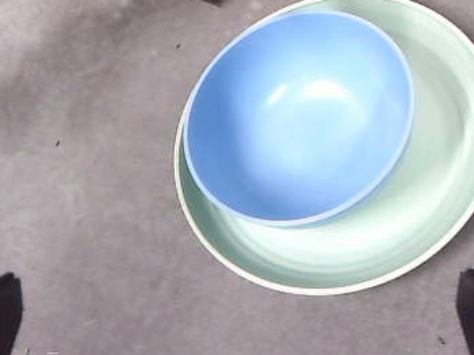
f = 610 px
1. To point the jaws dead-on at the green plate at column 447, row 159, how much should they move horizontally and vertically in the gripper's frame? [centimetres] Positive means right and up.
(12.1, -6.5)
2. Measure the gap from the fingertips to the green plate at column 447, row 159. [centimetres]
26.3
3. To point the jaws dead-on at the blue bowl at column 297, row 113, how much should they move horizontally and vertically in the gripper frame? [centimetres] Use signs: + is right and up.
(3.8, -5.7)
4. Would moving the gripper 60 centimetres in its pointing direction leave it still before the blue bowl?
No.
